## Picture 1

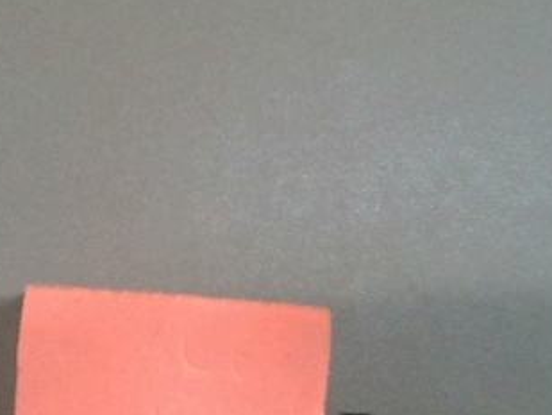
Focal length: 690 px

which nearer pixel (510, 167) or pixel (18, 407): pixel (18, 407)
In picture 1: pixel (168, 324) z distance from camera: 5 inches
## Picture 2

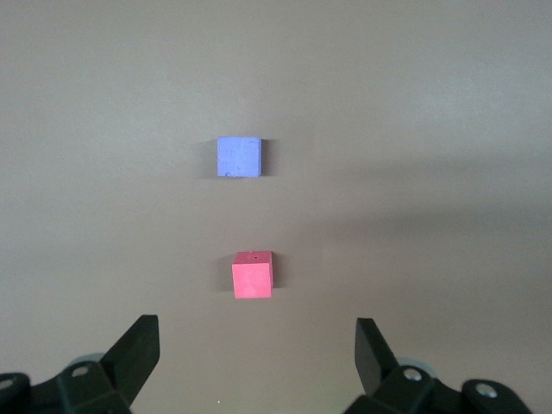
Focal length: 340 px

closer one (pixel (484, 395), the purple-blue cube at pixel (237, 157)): pixel (484, 395)
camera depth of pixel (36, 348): 25 inches
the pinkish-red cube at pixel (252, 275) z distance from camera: 21 inches
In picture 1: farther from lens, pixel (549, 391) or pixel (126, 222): pixel (549, 391)
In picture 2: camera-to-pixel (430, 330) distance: 24 inches
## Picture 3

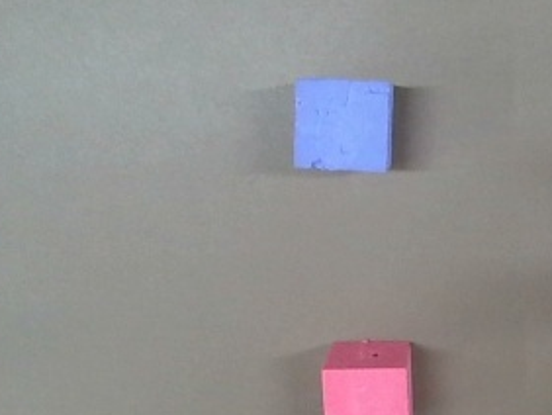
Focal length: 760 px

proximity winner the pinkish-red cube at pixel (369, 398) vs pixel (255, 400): the pinkish-red cube at pixel (369, 398)
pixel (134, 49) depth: 23 inches
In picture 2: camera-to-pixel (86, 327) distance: 25 inches
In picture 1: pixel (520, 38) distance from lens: 9 inches
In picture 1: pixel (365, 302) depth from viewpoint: 8 inches
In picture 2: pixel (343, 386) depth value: 25 inches
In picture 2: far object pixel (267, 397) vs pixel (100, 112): pixel (267, 397)
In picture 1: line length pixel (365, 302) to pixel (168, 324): 3 inches
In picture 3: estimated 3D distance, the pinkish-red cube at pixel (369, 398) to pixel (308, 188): 6 inches
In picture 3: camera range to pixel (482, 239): 22 inches
